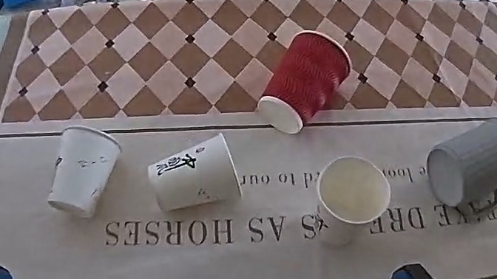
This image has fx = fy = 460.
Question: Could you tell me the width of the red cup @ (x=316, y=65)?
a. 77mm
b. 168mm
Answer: a.

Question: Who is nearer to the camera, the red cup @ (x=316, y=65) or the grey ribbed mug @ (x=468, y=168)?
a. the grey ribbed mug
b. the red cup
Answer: a.

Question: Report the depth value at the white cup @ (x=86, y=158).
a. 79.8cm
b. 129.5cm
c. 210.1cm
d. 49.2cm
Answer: d.

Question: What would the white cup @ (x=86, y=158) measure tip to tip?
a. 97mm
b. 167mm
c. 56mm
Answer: a.

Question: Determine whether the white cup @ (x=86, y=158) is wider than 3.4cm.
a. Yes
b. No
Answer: a.

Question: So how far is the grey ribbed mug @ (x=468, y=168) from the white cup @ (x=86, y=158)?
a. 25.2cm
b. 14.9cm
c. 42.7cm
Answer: c.

